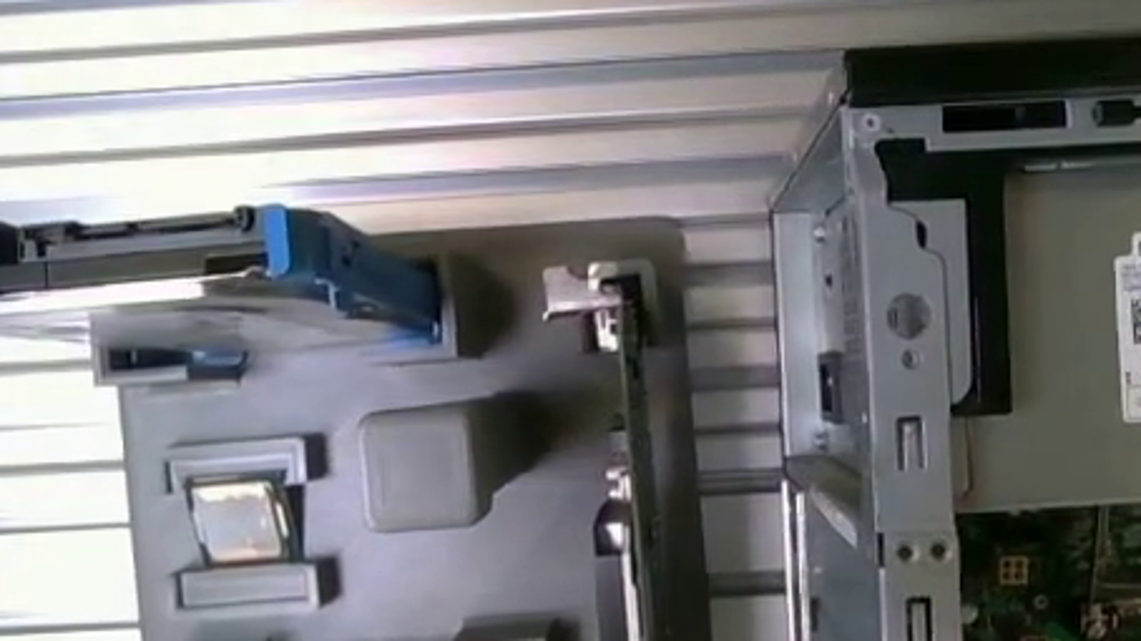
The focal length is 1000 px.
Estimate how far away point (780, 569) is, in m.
0.38
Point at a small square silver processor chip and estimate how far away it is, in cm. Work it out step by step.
Location: (242, 516)
Endpoints: (195, 524), (290, 518)
Span in the image = √((290 − 195)² + (524 − 518)²) = 95 px
Physical span ≈ 3.6 cm
Distance = focal length × physical span ÷ span in the image = 1000 × 3.6 ÷ 95 = 37.9 cm
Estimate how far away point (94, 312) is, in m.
0.24
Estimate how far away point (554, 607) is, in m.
0.37
